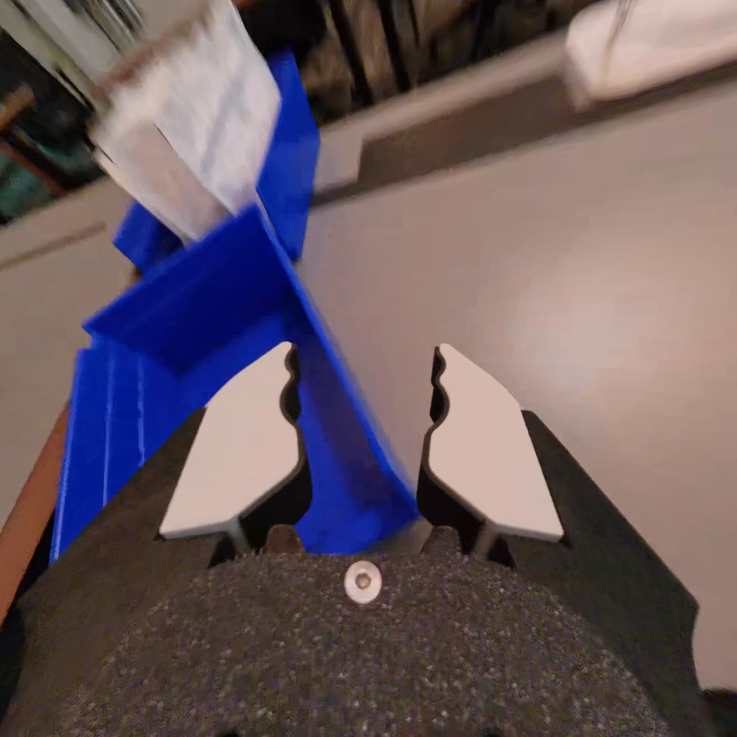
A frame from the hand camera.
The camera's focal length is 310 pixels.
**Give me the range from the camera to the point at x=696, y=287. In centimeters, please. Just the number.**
21.4

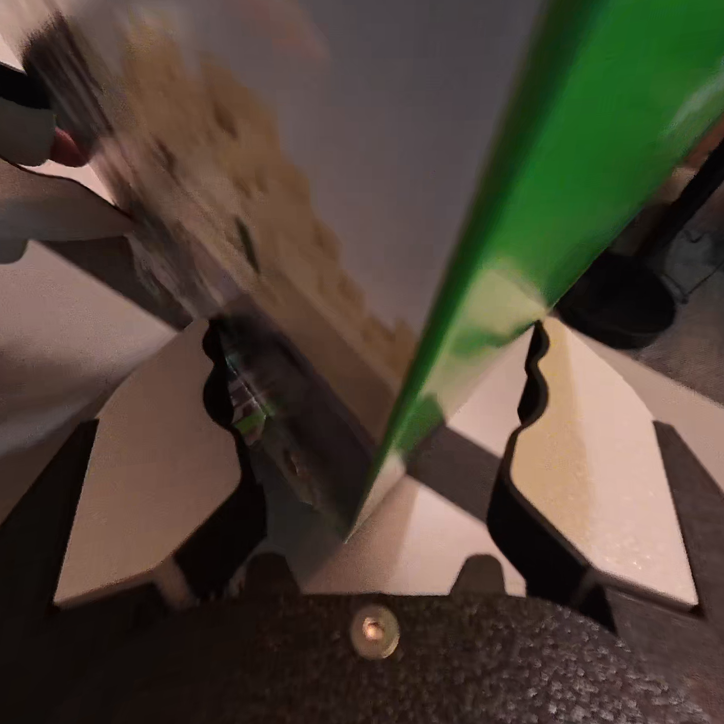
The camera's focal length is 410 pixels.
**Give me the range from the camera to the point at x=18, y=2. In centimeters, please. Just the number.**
11.3

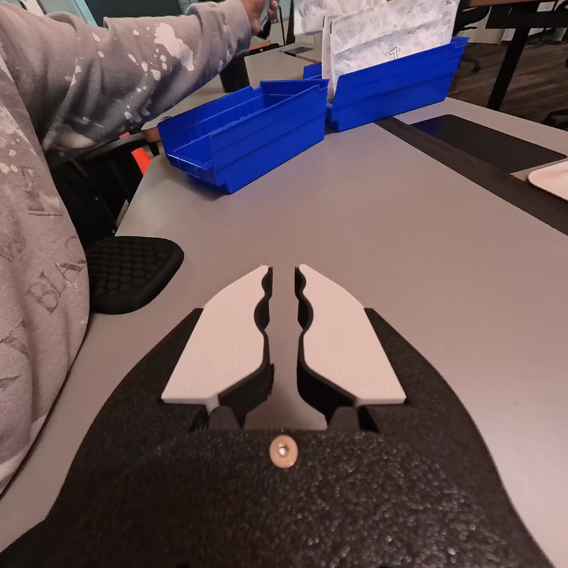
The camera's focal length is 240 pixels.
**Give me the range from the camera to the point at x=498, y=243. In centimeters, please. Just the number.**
25.6

